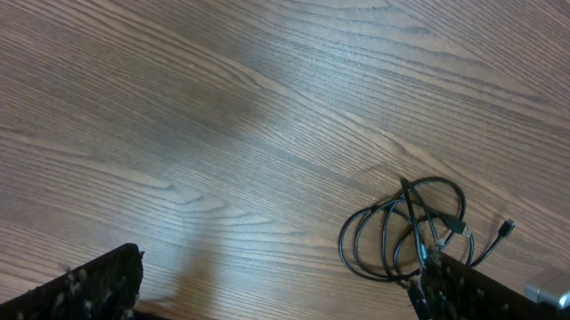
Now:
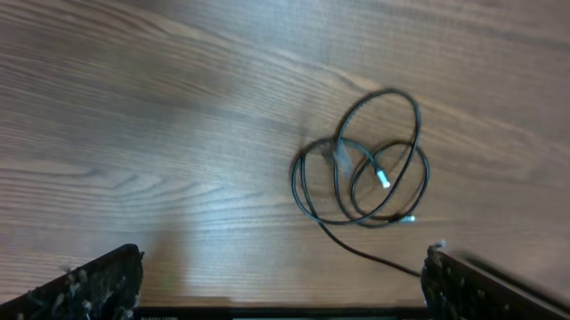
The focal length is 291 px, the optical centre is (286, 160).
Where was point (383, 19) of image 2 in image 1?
[439, 100]
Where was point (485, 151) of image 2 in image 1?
[524, 232]
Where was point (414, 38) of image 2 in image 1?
[465, 119]
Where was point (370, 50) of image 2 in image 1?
[424, 123]
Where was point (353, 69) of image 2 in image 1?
[406, 137]
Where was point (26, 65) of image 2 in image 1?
[149, 95]
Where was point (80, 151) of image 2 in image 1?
[166, 168]
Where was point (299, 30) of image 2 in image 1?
[366, 99]
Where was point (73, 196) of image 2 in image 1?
[148, 205]
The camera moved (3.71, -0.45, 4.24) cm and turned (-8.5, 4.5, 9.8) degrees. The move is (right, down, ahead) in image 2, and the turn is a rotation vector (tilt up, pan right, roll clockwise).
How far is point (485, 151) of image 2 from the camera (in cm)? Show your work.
Same point in image 1: (524, 232)
Lens distortion: small
Without the rotation = (524, 232) rotated by (8.5, -4.5, -9.8) degrees = (490, 149)
Shift in x = 490 − 485 = 5 px, too small to triangulate
Depth ≈ 41.6 cm
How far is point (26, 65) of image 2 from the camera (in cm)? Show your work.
Same point in image 1: (149, 95)
Lens distortion: small
Without the rotation = (149, 95) rotated by (8.5, -4.5, -9.8) degrees = (100, 73)
Shift in x = 100 − 26 = 74 px
Pixels from centre = 100 − 286 = -186 px
Depth = (focal length × move right − pixels from centre × move ahead) ÷ shift = (291 × 3.71 − (-186) × 4.24) ÷ 74 = (1079.61 − (-788.64)) ÷ 74 = 1868.25 ÷ 74 = 25.2 cm
